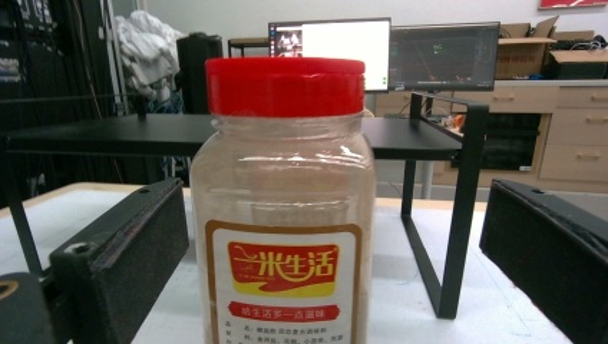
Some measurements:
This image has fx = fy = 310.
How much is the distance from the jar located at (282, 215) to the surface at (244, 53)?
137.5 inches
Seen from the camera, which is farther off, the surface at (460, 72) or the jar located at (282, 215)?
the surface at (460, 72)
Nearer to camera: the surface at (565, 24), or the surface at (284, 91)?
the surface at (284, 91)
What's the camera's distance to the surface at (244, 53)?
129.9 inches
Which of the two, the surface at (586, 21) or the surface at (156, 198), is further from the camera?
the surface at (586, 21)
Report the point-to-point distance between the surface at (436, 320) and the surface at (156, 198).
10.4 inches
